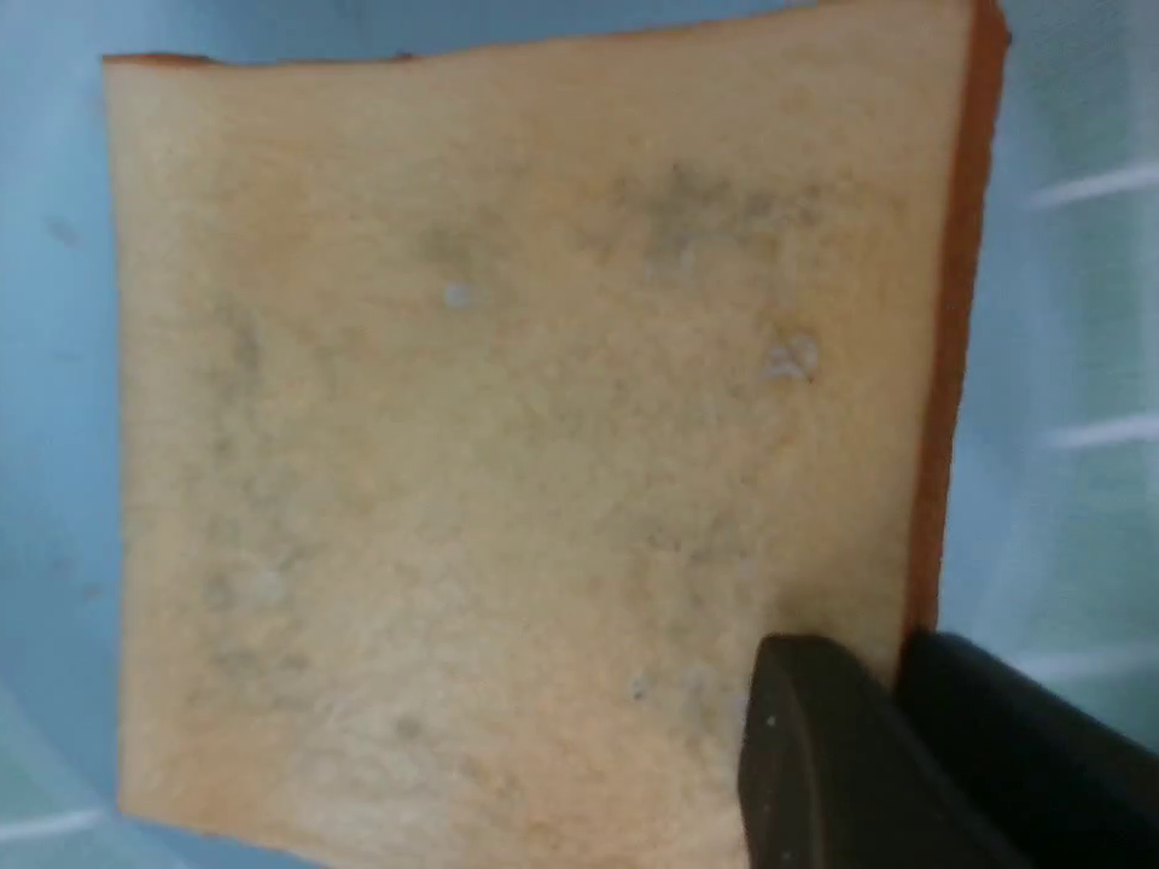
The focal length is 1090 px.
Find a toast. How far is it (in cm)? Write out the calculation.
Location: (504, 423)
Edges: (123, 447), (953, 431)
Size in the image = √((953 − 123)² + (447 − 431)²) = 830 px
Real size ≈ 9.4 cm
Distance from the camera = focal length × real size ÷ size in the image = 1090 × 9.4 ÷ 830 = 12.3 cm
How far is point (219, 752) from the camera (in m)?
0.14
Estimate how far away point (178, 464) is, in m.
0.13
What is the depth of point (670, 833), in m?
0.12
